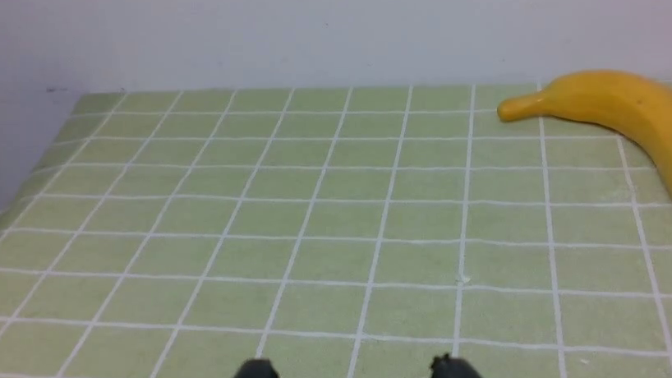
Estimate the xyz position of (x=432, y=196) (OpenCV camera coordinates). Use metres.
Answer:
(0.057, 0.005, 0.434)

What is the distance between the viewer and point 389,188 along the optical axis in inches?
17.64

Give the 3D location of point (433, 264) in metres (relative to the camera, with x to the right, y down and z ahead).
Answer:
(0.051, 0.039, 0.384)

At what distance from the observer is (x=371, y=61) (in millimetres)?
555

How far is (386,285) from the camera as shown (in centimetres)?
37.3

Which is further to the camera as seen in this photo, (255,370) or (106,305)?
(106,305)

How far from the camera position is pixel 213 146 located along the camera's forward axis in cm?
51.5

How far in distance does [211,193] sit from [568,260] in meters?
0.218

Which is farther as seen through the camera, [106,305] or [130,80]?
[130,80]

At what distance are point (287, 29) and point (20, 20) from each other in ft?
0.685

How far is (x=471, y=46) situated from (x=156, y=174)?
238 millimetres

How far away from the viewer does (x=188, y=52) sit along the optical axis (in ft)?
1.882

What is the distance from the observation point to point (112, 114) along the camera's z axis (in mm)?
573

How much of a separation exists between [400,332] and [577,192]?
148mm

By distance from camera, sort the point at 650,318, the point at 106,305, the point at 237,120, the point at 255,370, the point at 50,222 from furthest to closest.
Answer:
the point at 237,120
the point at 50,222
the point at 106,305
the point at 650,318
the point at 255,370

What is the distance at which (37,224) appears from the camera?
1.500 feet

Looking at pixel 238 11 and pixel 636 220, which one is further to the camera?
pixel 238 11

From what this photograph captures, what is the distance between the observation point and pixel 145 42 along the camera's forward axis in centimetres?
57.4

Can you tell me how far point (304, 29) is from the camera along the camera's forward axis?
548 mm

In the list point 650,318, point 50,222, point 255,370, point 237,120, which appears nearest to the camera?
point 255,370

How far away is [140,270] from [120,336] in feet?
0.170

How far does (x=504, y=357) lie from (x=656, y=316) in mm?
74

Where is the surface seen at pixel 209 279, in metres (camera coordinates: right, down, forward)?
(-0.068, 0.048, 0.393)
